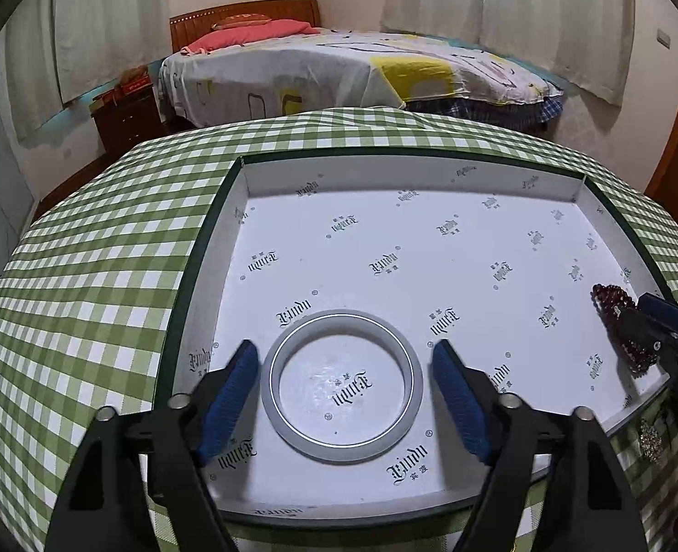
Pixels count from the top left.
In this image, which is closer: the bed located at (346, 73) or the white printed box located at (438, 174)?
The white printed box
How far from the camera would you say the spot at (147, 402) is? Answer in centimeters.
10.9 centimeters
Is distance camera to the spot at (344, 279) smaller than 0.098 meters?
No
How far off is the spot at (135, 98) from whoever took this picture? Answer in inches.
46.2 inches
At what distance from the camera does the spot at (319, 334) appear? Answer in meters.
0.133 meters
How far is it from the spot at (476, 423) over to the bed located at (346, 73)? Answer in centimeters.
49.9 centimeters
